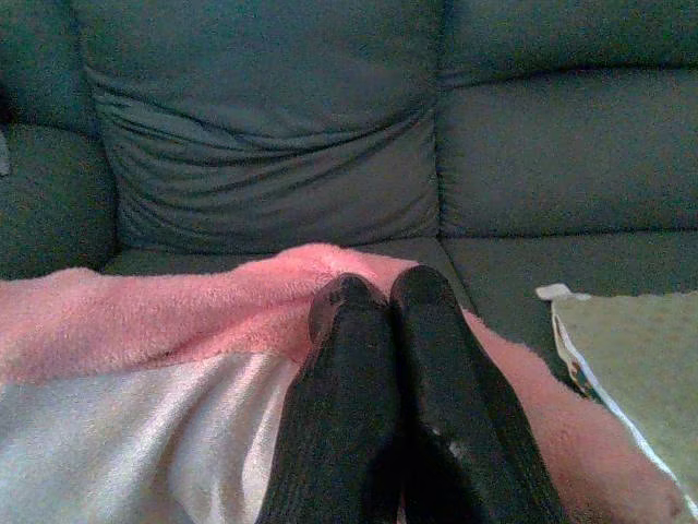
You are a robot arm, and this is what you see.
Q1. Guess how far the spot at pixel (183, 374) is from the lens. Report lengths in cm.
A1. 10.1 cm

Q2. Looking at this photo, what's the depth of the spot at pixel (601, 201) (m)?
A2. 0.669 m

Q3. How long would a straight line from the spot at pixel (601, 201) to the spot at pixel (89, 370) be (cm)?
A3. 73.1 cm

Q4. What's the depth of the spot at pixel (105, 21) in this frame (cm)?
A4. 55.9 cm

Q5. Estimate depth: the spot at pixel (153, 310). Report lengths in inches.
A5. 4.0 in

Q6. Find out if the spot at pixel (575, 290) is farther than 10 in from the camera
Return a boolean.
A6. true

